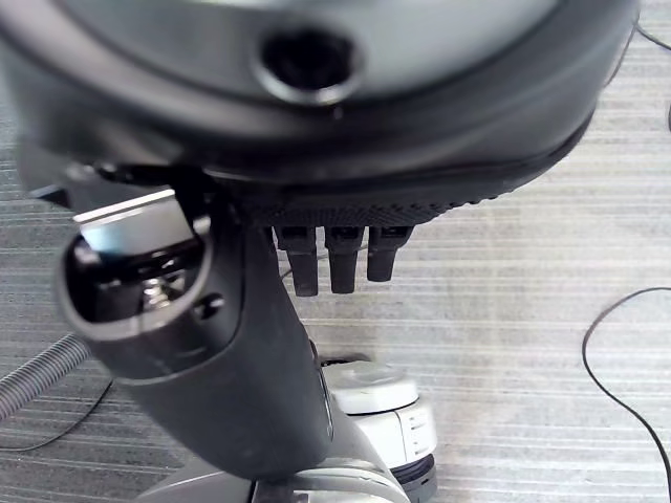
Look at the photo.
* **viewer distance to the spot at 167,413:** 6.7 centimetres
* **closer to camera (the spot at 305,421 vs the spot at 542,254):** the spot at 305,421
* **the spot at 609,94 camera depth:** 58.9 centimetres
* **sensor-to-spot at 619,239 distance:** 56.7 centimetres
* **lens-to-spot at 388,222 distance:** 8.3 centimetres
